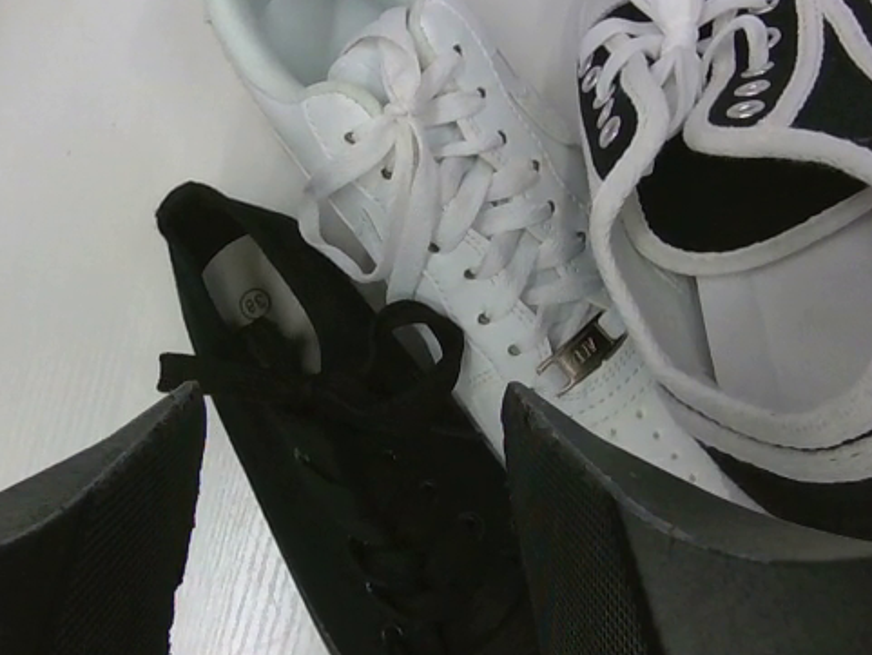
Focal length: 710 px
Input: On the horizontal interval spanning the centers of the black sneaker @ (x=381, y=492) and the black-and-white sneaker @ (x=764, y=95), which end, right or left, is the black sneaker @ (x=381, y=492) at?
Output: Left.
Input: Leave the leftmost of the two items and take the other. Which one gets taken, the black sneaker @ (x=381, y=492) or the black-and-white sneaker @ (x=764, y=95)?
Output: The black-and-white sneaker.
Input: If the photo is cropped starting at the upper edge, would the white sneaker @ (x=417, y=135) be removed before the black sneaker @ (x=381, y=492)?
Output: Yes.
